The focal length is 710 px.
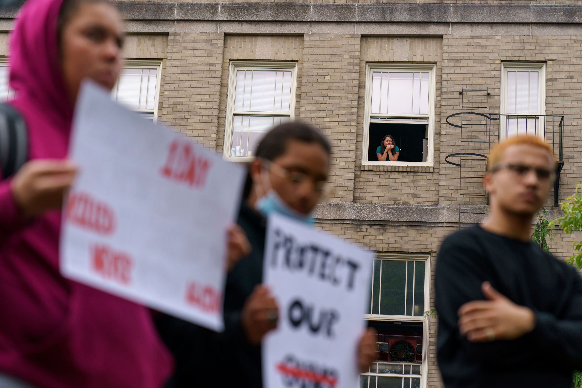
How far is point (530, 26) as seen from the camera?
12.9 meters

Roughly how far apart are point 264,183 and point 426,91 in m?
10.9

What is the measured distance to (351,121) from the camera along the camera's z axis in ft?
41.8

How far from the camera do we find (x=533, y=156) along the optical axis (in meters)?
2.92

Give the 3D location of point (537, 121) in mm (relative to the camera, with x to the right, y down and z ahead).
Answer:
(4424, -1299, 12665)

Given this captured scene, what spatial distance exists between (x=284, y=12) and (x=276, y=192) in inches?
444

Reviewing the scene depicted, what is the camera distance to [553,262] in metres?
2.90

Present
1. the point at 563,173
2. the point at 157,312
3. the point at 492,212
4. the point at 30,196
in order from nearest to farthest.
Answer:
the point at 30,196 < the point at 157,312 < the point at 492,212 < the point at 563,173

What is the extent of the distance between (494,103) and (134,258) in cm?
1168

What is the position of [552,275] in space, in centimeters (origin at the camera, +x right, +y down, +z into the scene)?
(104, 32, 281)

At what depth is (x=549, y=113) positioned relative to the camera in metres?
12.5

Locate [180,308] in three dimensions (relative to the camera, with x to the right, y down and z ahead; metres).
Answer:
(-0.31, 0.32, 1.98)

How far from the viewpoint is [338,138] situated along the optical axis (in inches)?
500

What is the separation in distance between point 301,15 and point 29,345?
40.0ft

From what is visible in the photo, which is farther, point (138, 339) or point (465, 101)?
point (465, 101)

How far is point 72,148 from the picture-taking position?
173 centimetres

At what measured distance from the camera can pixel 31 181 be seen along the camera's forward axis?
160 centimetres

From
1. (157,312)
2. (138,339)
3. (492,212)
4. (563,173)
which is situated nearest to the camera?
(138,339)

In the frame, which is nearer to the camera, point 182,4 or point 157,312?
point 157,312

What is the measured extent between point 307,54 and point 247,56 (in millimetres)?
1165

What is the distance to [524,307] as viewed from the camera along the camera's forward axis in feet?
8.68

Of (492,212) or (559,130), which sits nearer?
(492,212)

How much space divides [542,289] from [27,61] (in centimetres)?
202
